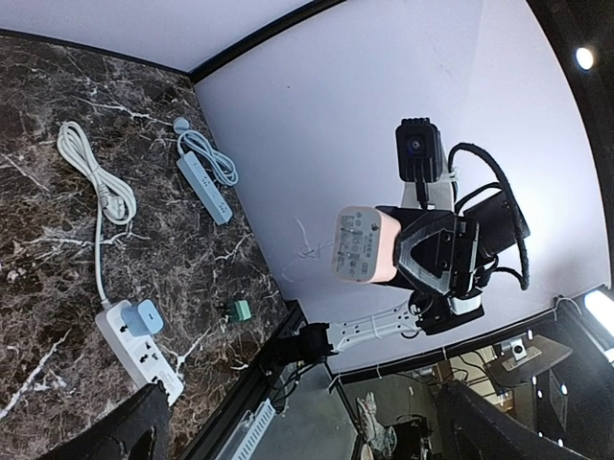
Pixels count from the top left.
camera to point (133, 208) distance pls
Reply in plain English.
Measured from the camera, point (133, 208) is 44.6 centimeters away.
I'd like the distance from the camera to point (225, 431). Reply in plain English.
The depth of point (225, 431) is 49.2 centimeters.
Point (231, 427) — depth? Reply in plain English.
The camera's distance to point (231, 427) comes out to 51.1 centimeters.
